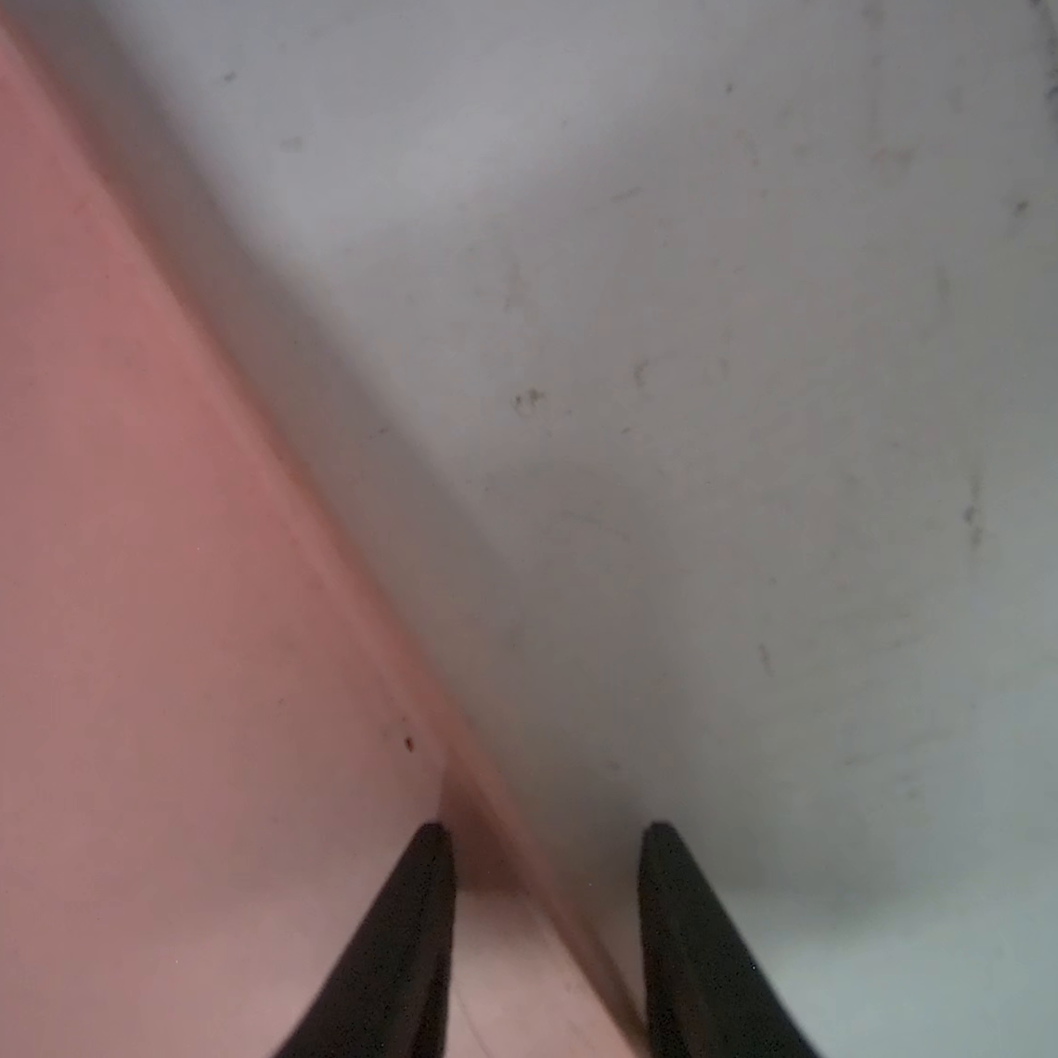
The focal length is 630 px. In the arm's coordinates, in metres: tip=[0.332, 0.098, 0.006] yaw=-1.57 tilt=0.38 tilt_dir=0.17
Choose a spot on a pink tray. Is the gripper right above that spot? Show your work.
Pink tray: at (59, 745)
Where the gripper would land: (543, 858)
Error right in the image ≈ -0.074 m
Error up in the image ≈ 0.015 m
Image right, in the arm's axes = (cos(yaw), sin(yaw)) = (cos(-1.57), sin(-1.57)) = (0.001, -1.000)
Image up, in the arm's axes = (-sin(yaw), cos(yaw)) = (1.000, 0.001)
Move = error right × image right + error up × image up = -0.074 × (0.001, -1.000) + 0.015 × (1.000, 0.001) = (0.015, 0.074) m
Goal = tip + move = (0.332, 0.098) + (0.015, 0.074) = (0.347, 0.172) m
Distance to move = √(0.015² + 0.074²) = 0.076 m
Lined up (within 0.02 m)? 0.076 ≥ 0.02, so no
